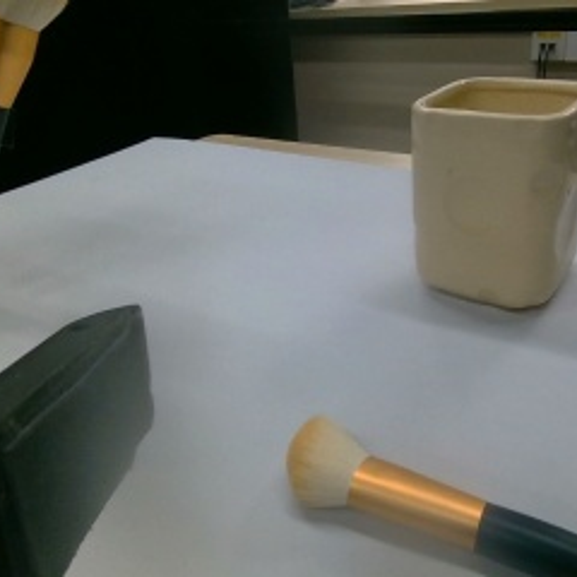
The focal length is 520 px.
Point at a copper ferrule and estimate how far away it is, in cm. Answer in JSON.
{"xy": [393, 491], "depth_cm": 18.3}
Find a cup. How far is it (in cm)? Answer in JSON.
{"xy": [503, 128], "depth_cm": 23.9}
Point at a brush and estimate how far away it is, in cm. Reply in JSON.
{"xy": [340, 477], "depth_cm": 18.9}
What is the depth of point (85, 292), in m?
0.35
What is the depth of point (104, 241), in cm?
42.1
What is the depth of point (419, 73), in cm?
153.5
